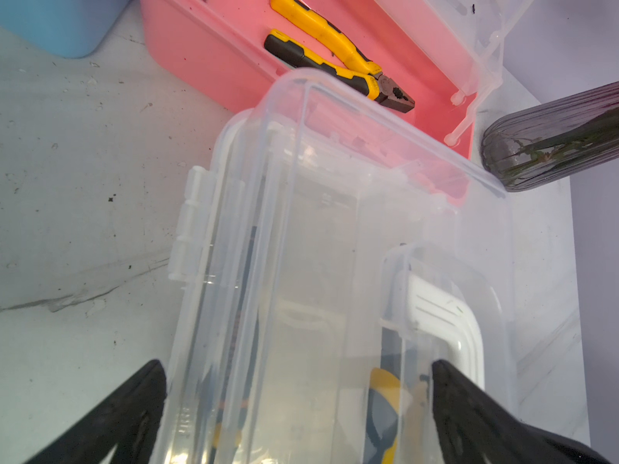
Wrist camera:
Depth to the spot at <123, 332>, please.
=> It's about 153 mm away.
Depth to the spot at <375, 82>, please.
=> It's about 260 mm away.
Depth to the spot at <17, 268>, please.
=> It's about 133 mm away.
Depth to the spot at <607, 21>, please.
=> It's about 395 mm away.
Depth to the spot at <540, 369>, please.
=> It's about 400 mm away.
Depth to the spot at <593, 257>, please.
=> It's about 535 mm away.
